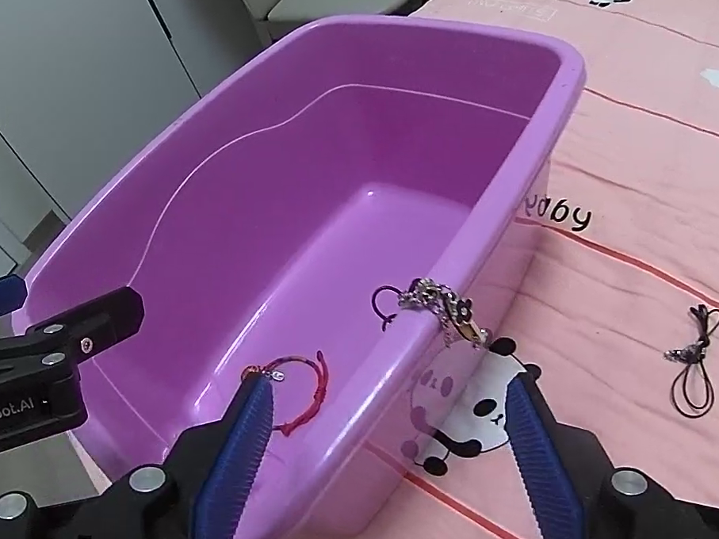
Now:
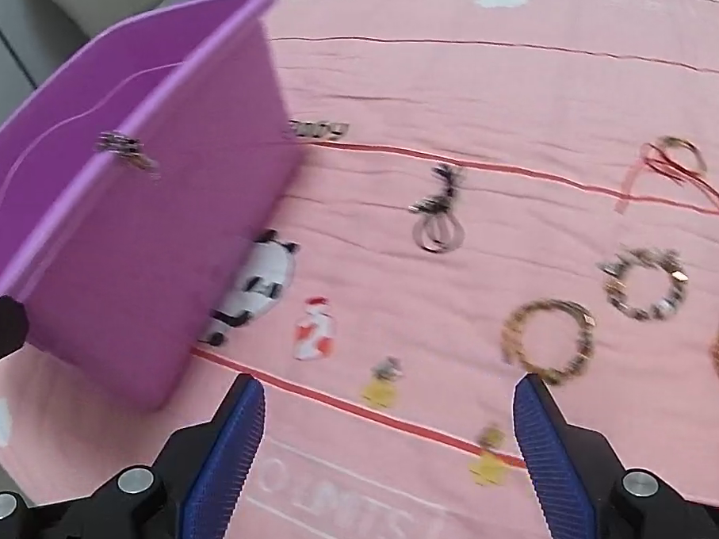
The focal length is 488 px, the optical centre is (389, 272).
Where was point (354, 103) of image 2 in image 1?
[596, 184]
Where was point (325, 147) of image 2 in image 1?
[567, 239]
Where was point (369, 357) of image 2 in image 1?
hidden
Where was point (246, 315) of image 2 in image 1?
[474, 446]
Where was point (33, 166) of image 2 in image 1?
[203, 189]
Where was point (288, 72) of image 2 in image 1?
hidden
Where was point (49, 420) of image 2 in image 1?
hidden
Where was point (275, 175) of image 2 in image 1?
[519, 271]
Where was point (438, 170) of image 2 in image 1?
[695, 310]
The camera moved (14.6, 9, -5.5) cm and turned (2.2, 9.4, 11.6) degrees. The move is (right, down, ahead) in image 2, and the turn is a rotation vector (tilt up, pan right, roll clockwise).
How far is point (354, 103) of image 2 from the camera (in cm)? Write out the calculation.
Same point in image 1: (596, 184)
Lens distortion: too large to triangulate
Estimated depth ≈ 52.6 cm
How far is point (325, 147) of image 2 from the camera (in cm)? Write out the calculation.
Same point in image 1: (567, 239)
Lens distortion: too large to triangulate
Estimated depth ≈ 48.6 cm
